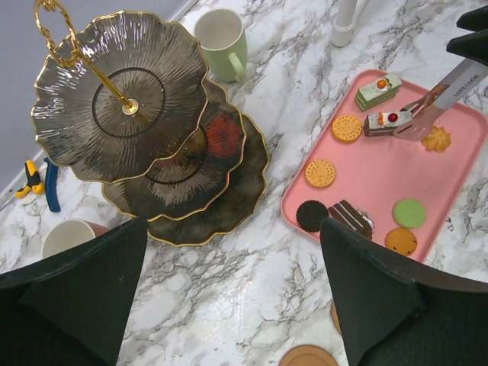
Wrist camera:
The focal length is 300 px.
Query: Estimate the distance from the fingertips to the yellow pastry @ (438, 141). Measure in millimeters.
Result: 450 mm
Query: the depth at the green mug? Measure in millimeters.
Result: 498 mm
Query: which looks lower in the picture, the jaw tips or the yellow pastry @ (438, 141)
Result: the jaw tips
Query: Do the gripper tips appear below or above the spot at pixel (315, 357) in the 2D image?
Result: above
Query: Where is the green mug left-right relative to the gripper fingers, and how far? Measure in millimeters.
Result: left 39 mm
